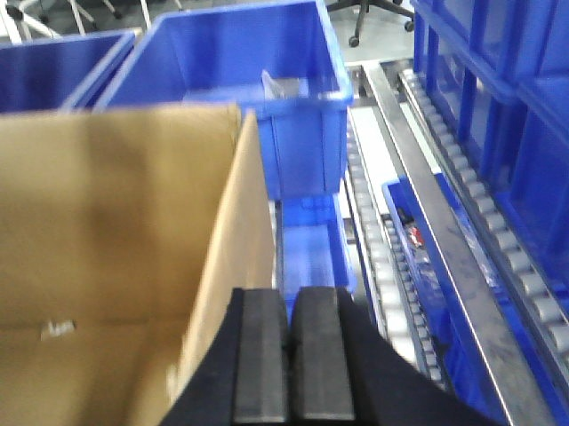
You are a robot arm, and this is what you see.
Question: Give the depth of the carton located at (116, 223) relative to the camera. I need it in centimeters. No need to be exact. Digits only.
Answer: 40

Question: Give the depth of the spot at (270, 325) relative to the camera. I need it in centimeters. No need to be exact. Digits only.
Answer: 10

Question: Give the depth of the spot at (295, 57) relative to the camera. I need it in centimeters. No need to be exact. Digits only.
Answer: 91

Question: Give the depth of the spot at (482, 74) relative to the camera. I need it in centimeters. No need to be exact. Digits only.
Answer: 58

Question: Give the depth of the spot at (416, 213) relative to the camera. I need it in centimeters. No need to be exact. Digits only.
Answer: 60

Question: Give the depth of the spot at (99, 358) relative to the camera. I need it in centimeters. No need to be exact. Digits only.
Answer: 43

